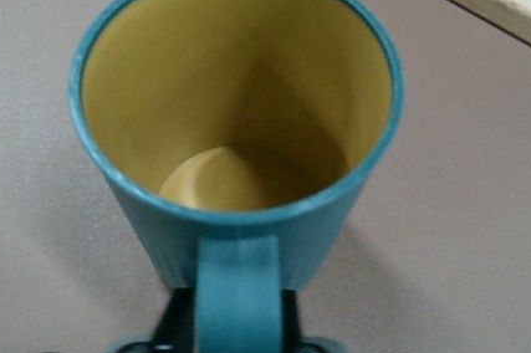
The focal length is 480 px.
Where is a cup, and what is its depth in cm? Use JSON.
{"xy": [238, 85], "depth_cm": 17.7}
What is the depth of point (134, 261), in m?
0.19
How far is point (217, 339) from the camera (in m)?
0.10
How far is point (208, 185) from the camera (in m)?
0.20
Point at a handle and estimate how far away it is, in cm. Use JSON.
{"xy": [238, 310], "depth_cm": 9.7}
